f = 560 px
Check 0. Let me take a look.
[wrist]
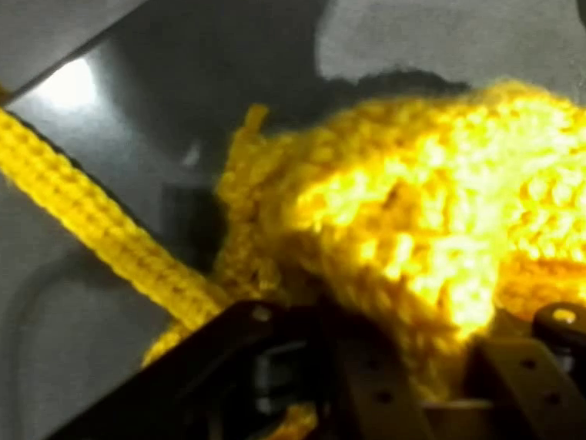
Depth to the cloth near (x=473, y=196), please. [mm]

118

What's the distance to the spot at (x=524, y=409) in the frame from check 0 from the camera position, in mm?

88

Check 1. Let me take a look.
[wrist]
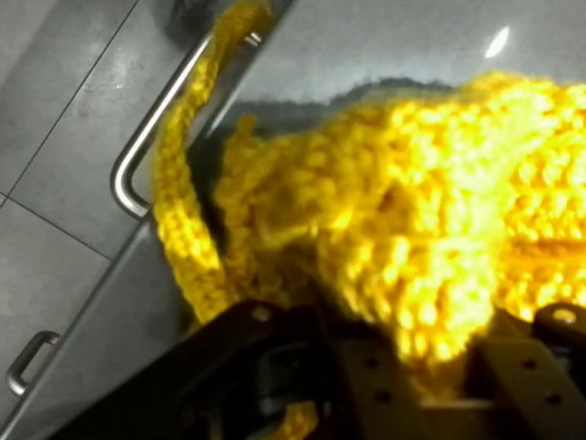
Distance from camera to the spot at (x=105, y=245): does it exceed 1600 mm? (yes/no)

No.

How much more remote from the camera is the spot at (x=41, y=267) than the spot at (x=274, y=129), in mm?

879

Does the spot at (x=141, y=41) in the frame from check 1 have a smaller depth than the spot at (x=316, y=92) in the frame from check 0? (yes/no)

No.

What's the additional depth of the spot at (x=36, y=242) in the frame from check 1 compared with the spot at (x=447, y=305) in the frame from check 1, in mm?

933

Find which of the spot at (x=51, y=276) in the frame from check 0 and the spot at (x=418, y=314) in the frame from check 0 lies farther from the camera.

spot at (x=51, y=276) in the frame from check 0

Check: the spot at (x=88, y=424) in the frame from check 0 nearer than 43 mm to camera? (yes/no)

No.

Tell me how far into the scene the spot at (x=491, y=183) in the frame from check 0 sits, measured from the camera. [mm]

122

